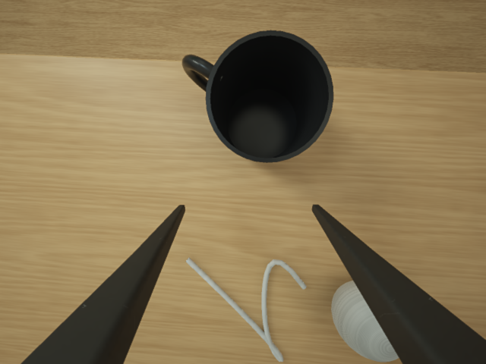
Prompt: Compute the x-y correction (gripper frame, no approach) needed to point the gripper at the point at (324,96). A rough figure will do.
Response: 2 inches right and 3 inches up in the gripper frame.

Prompt: Is the ball at (360,324) within a radius of 9 inches around the gripper fingertips?
Response: Yep.

Prompt: How long is a straight line from the fingertips to the mug at (266,95)? A rough figure will do.
Response: 5 inches away.

Prompt: Shift the hand to face the point at (417,92): how much over and up or down? A rough figure will do.
Response: It needs 7 inches right and 3 inches up.

Prompt: Give me the side offset to the point at (103,197), measured from the fingertips. A rough figure will do.
Response: Around 7 inches left.

Prompt: How much reach is still needed along the approach axis to get level with the point at (103,197)? A rough figure will do.
Response: 3 inches or so.

Prompt: How much reach is still needed along the approach axis to get level with the point at (417,92)? A rough figure will do.
Response: 3 inches.

